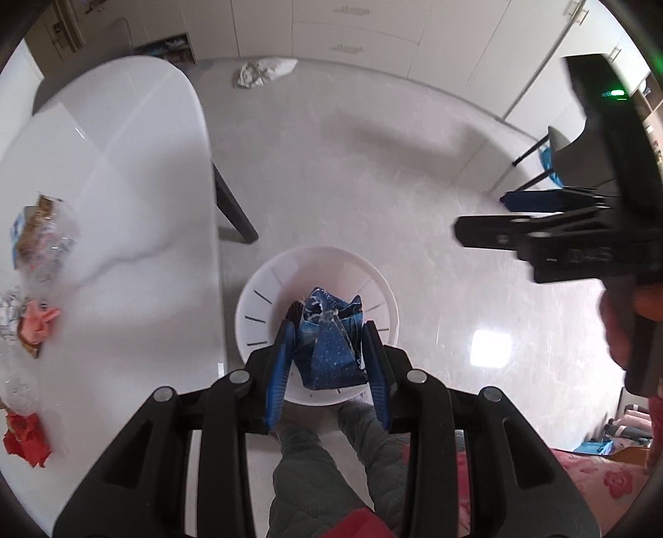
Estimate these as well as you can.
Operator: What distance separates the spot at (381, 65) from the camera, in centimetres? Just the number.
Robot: 122.0
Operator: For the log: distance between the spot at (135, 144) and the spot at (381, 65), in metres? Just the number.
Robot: 1.673
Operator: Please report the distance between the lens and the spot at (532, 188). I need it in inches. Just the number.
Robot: 46.5
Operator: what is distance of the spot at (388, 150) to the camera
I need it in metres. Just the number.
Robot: 1.104
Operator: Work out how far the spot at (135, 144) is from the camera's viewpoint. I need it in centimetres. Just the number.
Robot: 18.7
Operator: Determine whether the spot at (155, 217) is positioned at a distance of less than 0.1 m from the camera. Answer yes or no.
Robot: No.
